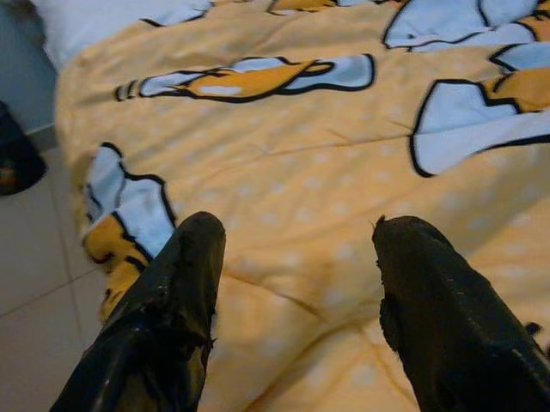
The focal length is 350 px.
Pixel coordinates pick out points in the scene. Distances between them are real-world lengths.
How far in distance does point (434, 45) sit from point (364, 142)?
6.63 inches

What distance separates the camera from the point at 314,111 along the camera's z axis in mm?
307

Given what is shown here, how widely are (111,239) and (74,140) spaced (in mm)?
184

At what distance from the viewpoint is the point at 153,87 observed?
390 millimetres

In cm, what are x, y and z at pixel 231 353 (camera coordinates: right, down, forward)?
(-2.5, 8.1, 18.5)

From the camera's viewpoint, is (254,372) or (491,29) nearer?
(254,372)

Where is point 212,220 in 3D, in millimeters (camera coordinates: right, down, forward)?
(-20, 5, 105)

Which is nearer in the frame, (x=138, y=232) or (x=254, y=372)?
(x=254, y=372)

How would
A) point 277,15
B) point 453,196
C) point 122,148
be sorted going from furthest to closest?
point 277,15 > point 122,148 > point 453,196

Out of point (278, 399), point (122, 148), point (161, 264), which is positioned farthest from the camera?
point (122, 148)

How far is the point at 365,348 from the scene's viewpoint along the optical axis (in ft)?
0.57

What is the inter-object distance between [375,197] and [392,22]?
0.908 ft

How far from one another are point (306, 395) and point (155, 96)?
31.7cm

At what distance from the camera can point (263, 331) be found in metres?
0.19

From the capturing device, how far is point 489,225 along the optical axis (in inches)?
8.27

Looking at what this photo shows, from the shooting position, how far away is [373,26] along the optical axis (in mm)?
406

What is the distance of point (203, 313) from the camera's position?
0.08 meters

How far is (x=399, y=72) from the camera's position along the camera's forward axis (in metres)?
0.33

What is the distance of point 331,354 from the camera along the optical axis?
17.6 cm

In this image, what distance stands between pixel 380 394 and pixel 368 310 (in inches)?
1.62

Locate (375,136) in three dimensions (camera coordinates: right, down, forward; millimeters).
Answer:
(78, -53, 279)

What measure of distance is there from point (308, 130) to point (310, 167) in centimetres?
4.6

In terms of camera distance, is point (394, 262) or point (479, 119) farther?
point (479, 119)
